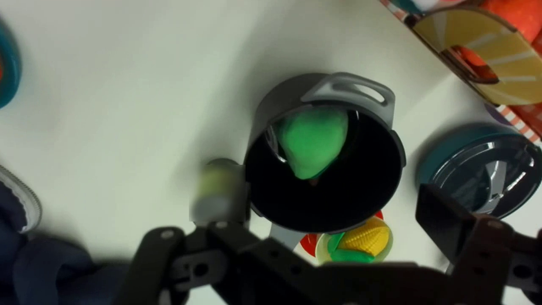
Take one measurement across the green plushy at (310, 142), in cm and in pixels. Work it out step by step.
Actual span ≈ 5.1 cm
Edges: (285, 154), (347, 126)
Span in the image = √((347 − 285)² + (154 − 126)²) = 68 px
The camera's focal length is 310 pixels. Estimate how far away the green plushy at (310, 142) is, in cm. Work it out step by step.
Distance = focal length × actual span ÷ span in the image = 310 × 5.1 ÷ 68 = 23.2 cm
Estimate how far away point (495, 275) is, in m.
0.083
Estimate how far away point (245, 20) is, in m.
0.245
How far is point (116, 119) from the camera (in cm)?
28.0
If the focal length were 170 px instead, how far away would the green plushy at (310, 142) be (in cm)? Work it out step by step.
Distance = focal length × actual span ÷ span in the image = 170 × 5.1 ÷ 68 = 12.7 cm
